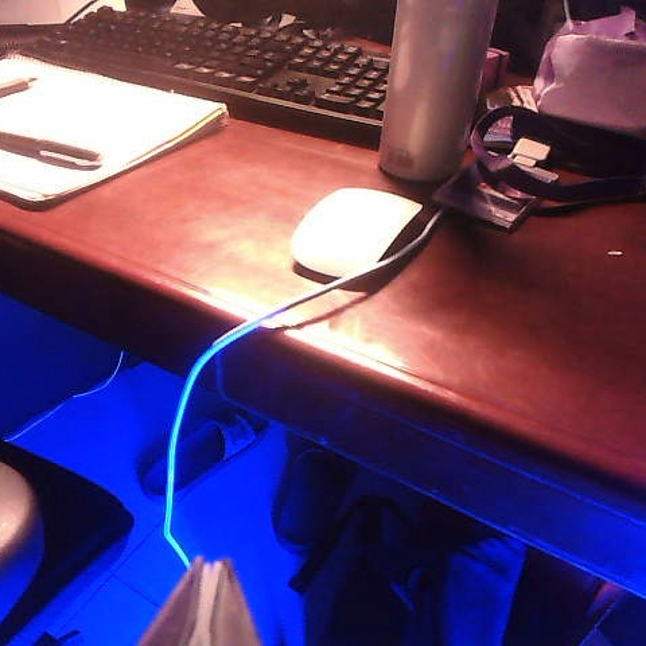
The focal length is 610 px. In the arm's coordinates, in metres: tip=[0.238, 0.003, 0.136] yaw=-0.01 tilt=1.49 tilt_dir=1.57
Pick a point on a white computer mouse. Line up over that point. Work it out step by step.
White computer mouse: at (354, 233)
Going straight down, the gripper lands: below the image
Offset right in the image ≈ 0.056 m
Offset up in the image ≈ 0.289 m
Image right, in the arm's axes = (cos(yaw), sin(yaw)) = (cos(-0.01), sin(-0.01)) = (1.000, -0.010)
Image up, in the arm's axes = (-sin(yaw), cos(yaw)) = (0.010, 1.000)
Move = offset right × image right + offset up × image up = 0.056 × (1.000, -0.010) + 0.289 × (0.010, 1.000) = (0.059, 0.288) m
Target = tip + move = (0.238, 0.003) + (0.059, 0.288) = (0.297, 0.291) m
Length of the move = √(0.059² + 0.288²) = 0.294 m
Lined up to begin with (within 0.02 m)? 0.294 ≥ 0.02, so no
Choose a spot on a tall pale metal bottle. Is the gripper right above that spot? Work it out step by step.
Tall pale metal bottle: at (435, 88)
Going straight down, the gripper lands: below the image
Offset right in the image ≈ 0.117 m
Offset up in the image ≈ 0.391 m
Image right, in the arm's axes = (cos(yaw), sin(yaw)) = (cos(-0.01), sin(-0.01)) = (1.000, -0.010)
Image up, in the arm's axes = (-sin(yaw), cos(yaw)) = (0.010, 1.000)
Move = offset right × image right + offset up × image up = 0.117 × (1.000, -0.010) + 0.391 × (0.010, 1.000) = (0.121, 0.390) m
Target = tip + move = (0.238, 0.003) + (0.121, 0.390) = (0.359, 0.393) m
Length of the move = √(0.121² + 0.390²) = 0.408 m
Lined up (within 0.02 m)? 0.408 ≥ 0.02, so no
